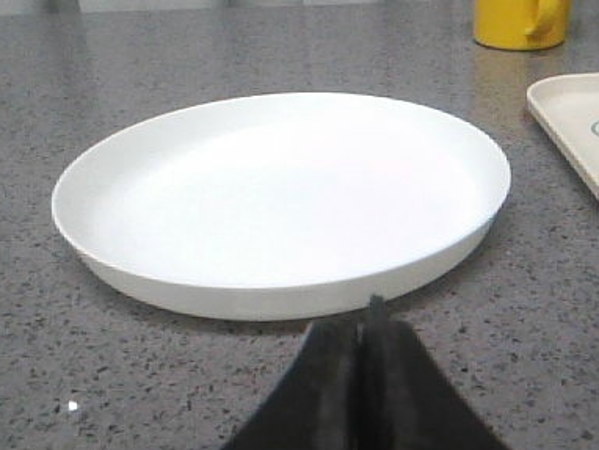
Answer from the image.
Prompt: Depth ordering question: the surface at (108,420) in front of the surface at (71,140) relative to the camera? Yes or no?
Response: Yes

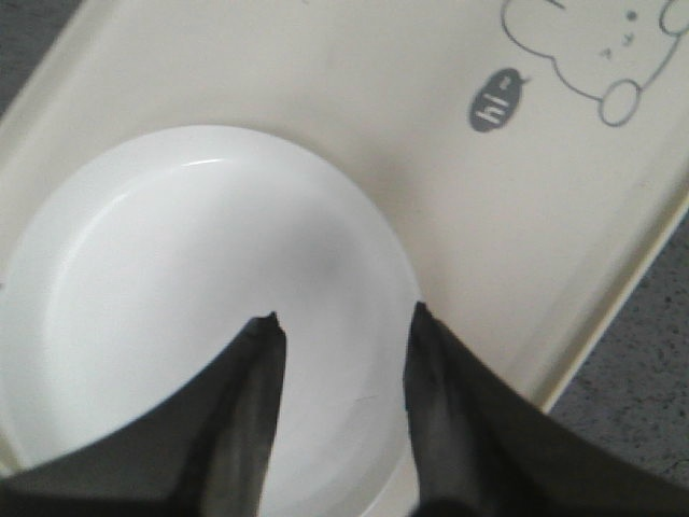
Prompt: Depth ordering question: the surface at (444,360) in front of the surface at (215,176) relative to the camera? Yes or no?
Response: Yes

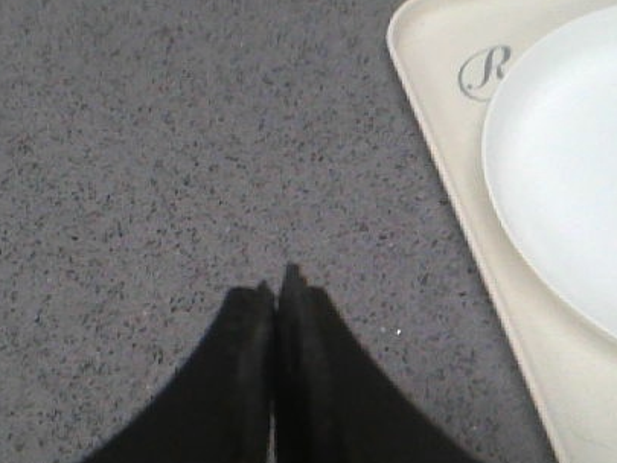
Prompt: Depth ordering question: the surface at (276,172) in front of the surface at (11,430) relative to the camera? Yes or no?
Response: No

